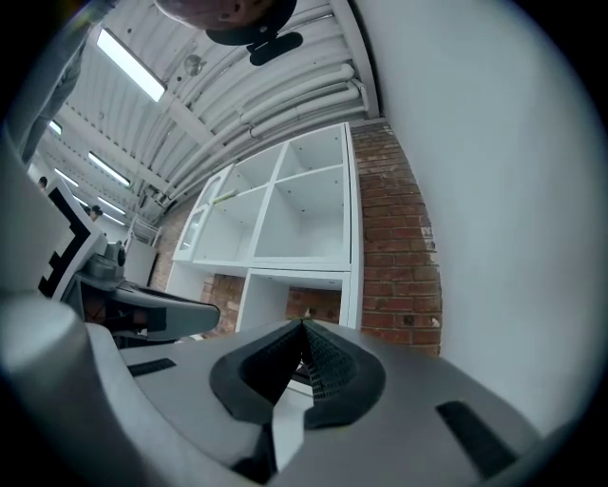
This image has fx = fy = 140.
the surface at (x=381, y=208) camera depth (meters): 0.62
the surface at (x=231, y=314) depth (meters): 0.74
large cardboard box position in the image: Large cardboard box not visible
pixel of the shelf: (x=286, y=258)
